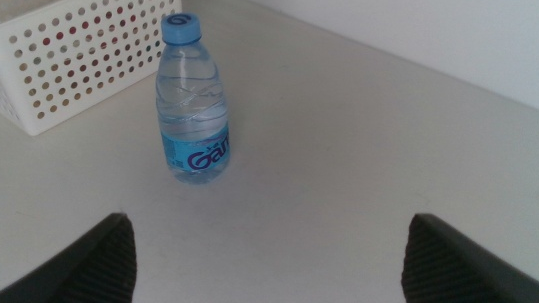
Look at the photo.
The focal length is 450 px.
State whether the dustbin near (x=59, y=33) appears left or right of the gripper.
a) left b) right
a
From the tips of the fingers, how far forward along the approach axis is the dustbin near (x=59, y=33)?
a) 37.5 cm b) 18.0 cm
a
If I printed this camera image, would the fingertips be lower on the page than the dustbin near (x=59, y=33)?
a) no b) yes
b
